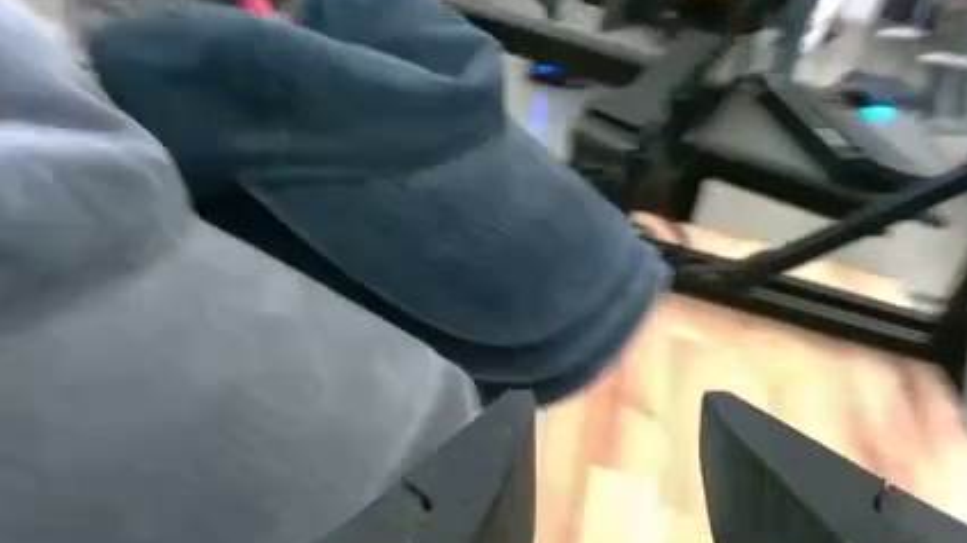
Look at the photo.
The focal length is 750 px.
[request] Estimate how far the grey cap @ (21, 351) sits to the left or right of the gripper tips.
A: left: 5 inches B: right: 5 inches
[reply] A
